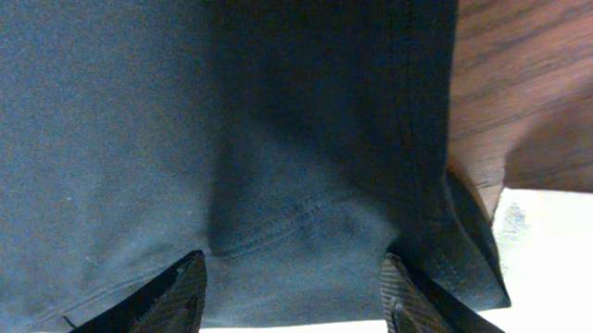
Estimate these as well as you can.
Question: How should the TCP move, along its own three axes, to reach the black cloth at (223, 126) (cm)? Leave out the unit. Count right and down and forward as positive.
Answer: [-2.0, -4.5, 1.1]

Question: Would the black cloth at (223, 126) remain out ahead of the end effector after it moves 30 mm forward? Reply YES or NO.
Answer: NO.

